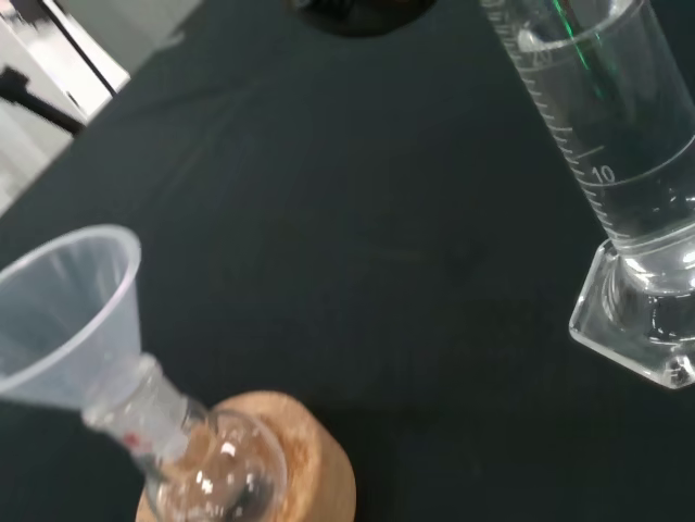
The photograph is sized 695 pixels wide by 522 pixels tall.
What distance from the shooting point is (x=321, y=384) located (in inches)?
11.75

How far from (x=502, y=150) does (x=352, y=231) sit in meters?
0.09

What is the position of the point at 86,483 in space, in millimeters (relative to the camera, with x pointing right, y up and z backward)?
(-127, -107, -323)

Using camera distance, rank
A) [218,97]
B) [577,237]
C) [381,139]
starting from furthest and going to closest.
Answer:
[218,97], [381,139], [577,237]

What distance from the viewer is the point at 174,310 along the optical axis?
15.48 inches

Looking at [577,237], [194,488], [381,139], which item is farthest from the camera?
[381,139]

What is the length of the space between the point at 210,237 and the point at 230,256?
35mm

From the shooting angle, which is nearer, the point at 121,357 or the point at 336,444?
the point at 121,357

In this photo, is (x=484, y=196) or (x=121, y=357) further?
(x=484, y=196)

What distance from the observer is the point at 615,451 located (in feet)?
0.72

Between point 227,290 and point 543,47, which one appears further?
point 227,290

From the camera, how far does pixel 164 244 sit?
45.6 centimetres

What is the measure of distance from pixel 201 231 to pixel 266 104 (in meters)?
0.15

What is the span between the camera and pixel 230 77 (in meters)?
0.63

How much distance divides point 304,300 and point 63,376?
7.01 inches

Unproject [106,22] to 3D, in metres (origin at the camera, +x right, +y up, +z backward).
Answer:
(-0.652, 0.643, -1.794)

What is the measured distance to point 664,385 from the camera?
22.8 centimetres

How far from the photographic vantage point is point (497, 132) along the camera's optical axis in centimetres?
37.3

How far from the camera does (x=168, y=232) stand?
466mm

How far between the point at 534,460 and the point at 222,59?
1.833ft

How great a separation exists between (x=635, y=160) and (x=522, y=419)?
10.0 centimetres

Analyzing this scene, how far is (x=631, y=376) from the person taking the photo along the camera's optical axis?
236mm

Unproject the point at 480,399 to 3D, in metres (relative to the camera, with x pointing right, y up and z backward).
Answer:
(0.050, -0.053, -0.257)
